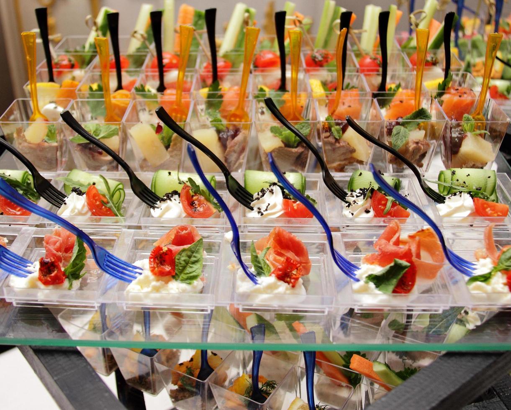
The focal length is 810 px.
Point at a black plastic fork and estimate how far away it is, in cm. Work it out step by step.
Position in the image: (313, 150)
Opposite edges: (266, 97), (347, 202)
Size in pixels = √((347 - 266)² + (202 - 97)²) = 133 px
True size ≈ 8.8 cm
Depth = focal length × true size / size in pixels = 810 × 8.8 / 133 = 53.6 cm
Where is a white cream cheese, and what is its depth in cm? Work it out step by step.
Position in the image: (160, 282)
Opposite edges: (135, 279), (201, 288)
Size in pixels = √((201 - 135)² + (288 - 279)²) = 67 px
True size ≈ 4.1 cm
Depth = focal length × true size / size in pixels = 810 × 4.1 / 67 = 49.6 cm
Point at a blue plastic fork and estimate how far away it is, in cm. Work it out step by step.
Position in the image: (227, 213)
Opposite edges: (188, 143), (256, 284)
Size in pixels = √((256 - 188)² + (284 - 143)²) = 157 px
True size ≈ 9.2 cm
Depth = focal length × true size / size in pixels = 810 × 9.2 / 157 = 47.5 cm
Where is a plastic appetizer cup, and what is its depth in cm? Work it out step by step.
Position in the image: (372, 301)
Opposite edges: (333, 241), (449, 305)
Size in pixels = √((449 - 333)² + (305 - 241)²) = 132 px
True size ≈ 7.9 cm
Depth = focal length × true size / size in pixels = 810 × 7.9 / 132 = 48.5 cm
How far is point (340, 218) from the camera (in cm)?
53.9
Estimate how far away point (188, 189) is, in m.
0.55
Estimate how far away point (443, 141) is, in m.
0.60
